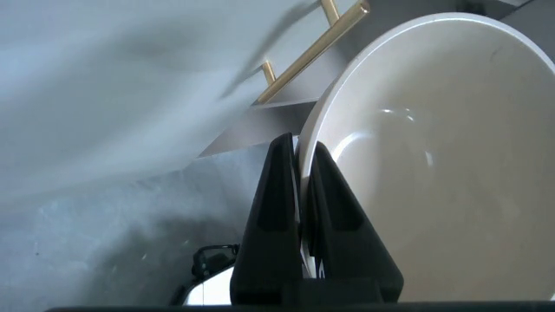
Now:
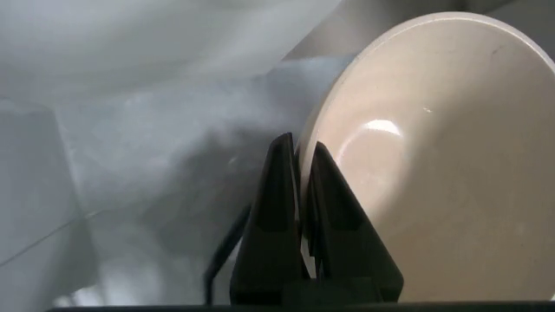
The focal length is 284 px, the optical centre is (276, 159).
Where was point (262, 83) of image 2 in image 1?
[180, 177]
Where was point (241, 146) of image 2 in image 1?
[164, 237]
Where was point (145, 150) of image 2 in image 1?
[60, 256]
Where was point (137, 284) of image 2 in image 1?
out of view
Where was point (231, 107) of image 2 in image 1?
[152, 201]
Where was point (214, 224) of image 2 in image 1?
out of view
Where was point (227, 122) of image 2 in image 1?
[149, 216]
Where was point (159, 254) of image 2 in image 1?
out of view
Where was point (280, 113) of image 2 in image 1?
[199, 201]
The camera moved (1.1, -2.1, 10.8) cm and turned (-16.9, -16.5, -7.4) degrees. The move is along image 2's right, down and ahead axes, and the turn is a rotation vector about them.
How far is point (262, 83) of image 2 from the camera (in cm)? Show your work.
Match in image 1: (180, 177)
Lens distortion: small
With the camera's turn undone = (180, 177) rotated by (16.9, 16.5, 7.4) degrees = (268, 86)
Disparity in x = 268 - 262 = 6 px, too small to triangulate
Estimated depth: about 67.8 cm
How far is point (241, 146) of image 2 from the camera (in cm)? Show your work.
Match in image 1: (164, 237)
Lens distortion: small
With the camera's turn undone = (164, 237) rotated by (16.9, 16.5, 7.4) degrees = (250, 140)
Disparity in x = 250 - 241 = 9 px, too small to triangulate
Estimated depth: about 67.9 cm
